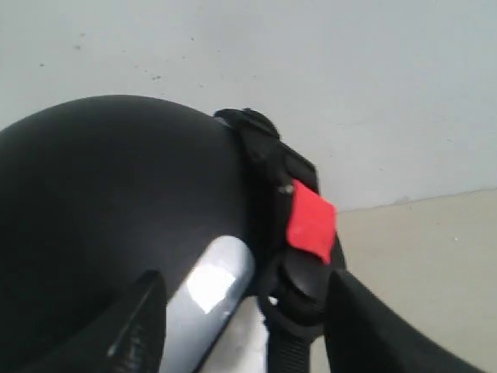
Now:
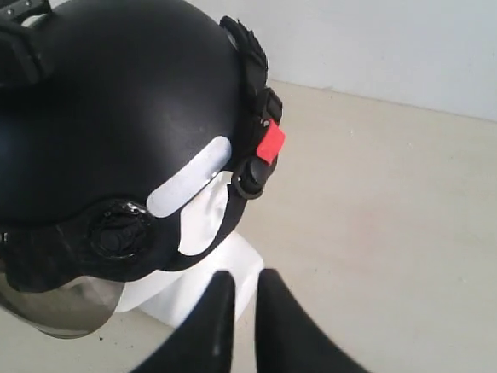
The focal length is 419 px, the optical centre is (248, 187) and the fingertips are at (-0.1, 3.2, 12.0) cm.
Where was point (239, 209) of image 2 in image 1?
[298, 361]
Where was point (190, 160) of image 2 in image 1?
[183, 282]
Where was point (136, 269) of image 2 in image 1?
out of view
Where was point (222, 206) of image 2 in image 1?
[262, 362]
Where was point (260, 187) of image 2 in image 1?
[321, 307]
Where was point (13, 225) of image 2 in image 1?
out of view
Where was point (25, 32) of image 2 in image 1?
out of view
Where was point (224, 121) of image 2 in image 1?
[229, 213]
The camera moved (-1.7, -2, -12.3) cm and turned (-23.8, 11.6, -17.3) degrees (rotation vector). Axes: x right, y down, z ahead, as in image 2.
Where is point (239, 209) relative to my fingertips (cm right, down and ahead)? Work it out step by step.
Same point in image 1: (298, 361)
Lens distortion: small
Without the rotation = (298, 361) rotated by (23.8, -11.6, 17.3) degrees = (187, 174)
Parallax in x = 187 - 239 = -52 px
Pixels from centre = 187 - 248 = -61 px
Depth = (focal length * move right - pixels from centre * move ahead) / parallax = (419 * (-1.7) - (-61) * (-12.3)) / (-52) = (-712.3 - 750.3) / (-52) = -1462.6 / (-52) = 28.1 cm
Right of the camera = (x - centre x) * depth / focal length = (239 - 248) * 28.1 / 419 = -0.6 cm
Down from the camera = (y - centre y) * depth / focal length = (209 - 187) * 28.1 / 419 = 1.5 cm
Offset = (right, down, depth) - fingertips = (-0.6, 1.5, 28.1) - (-0.1, 3.2, 12.0) = (-0.5, -1.7, 16.1) cm
Is that point where the fingertips would close? no
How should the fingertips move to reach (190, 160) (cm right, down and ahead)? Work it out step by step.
Same point in image 1: (183, 282)
Lens distortion: small
Without the rotation = (183, 282) rotated by (23.8, -11.6, 17.3) degrees = (92, 69)
Parallax in x = 92 - 190 = -98 px
Pixels from centre = 92 - 248 = -156 px
Depth = (focal length * move right - pixels from centre * move ahead) / parallax = (419 * (-1.7) - (-156) * (-12.3)) / (-98) = (-712.3 - 1918.8) / (-98) = -2631.1 / (-98) = 26.8 cm
Right of the camera = (x - centre x) * depth / focal length = (190 - 248) * 26.8 / 419 = -3.7 cm
Down from the camera = (y - centre y) * depth / focal length = (160 - 187) * 26.8 / 419 = -1.7 cm
Offset = (right, down, depth) - fingertips = (-3.7, -1.7, 26.8) - (-0.1, 3.2, 12.0) = (-3.6, -4.9, 14.8) cm
Is that point where the fingertips would close? no
